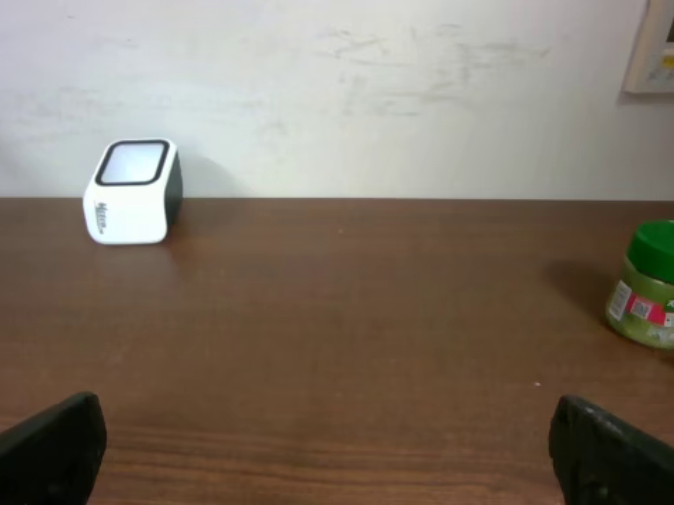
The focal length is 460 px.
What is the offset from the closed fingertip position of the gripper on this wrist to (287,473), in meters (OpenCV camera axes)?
(-0.027, 0.097, 0.175)

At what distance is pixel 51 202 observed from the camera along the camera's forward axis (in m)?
0.62

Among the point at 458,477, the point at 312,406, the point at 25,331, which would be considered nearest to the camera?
the point at 458,477

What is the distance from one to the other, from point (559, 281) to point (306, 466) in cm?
31.1

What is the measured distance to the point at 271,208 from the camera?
60.1cm

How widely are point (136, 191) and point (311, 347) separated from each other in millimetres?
274

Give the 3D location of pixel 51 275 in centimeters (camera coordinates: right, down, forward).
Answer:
(-29.5, 2.4, 45.9)

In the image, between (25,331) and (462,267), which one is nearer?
(25,331)

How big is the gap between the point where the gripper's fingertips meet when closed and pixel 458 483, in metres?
0.21

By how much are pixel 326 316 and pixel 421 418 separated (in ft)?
0.42

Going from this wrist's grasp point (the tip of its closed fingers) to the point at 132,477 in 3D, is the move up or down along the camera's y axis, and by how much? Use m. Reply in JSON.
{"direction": "down", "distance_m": 0.100}

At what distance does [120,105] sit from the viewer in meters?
0.58

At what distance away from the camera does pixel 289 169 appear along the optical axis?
61.4 cm

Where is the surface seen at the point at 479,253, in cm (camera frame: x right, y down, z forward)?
(15.4, 0.1, 49.7)

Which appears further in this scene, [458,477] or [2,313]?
[2,313]

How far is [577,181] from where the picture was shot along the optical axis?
0.61 m

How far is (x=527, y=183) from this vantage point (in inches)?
24.19

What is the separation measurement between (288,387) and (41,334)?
22.6cm

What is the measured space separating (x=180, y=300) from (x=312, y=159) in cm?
27.5

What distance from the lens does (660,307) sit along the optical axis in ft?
1.13

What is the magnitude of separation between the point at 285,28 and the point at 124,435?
45.9 cm

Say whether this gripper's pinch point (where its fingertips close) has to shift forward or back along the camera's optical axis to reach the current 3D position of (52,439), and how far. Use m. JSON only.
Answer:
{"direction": "back", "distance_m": 0.018}

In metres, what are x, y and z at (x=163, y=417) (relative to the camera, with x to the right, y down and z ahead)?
(-0.118, 0.112, 0.306)

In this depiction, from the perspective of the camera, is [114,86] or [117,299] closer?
[117,299]

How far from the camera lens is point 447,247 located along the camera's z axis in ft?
1.67

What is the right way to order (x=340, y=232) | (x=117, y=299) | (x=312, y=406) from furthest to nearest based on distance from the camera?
(x=340, y=232) > (x=117, y=299) > (x=312, y=406)

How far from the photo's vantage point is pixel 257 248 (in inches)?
19.96
